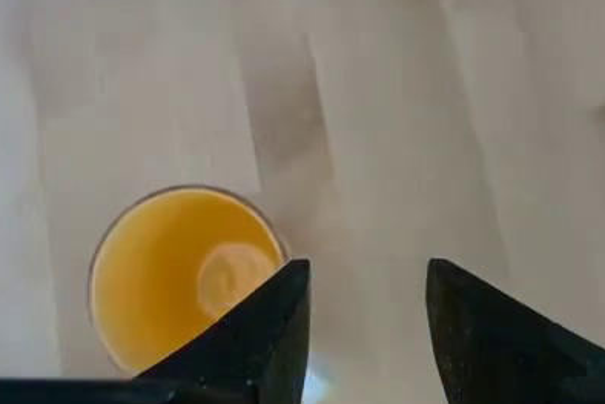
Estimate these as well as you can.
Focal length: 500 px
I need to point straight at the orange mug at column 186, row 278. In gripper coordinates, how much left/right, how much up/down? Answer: Aligning the claw with the orange mug at column 186, row 278 in the end effector's frame takes 3.1 inches left and 2.9 inches down.
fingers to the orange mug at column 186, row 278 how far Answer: Distance from the claw tips to the orange mug at column 186, row 278 is estimated at 6.5 inches.
